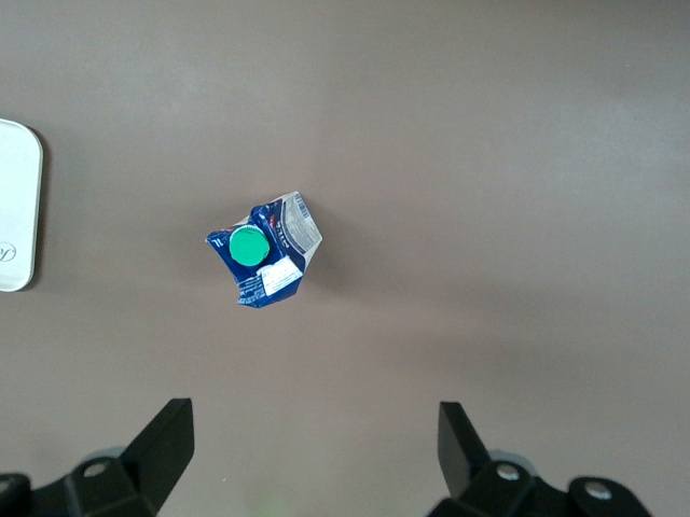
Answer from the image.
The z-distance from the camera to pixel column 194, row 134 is 0.516 meters.
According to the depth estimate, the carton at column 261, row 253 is 0.338 meters from the camera.
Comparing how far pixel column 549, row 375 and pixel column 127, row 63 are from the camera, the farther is pixel column 549, row 375.
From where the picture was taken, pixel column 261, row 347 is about 0.575 meters away.
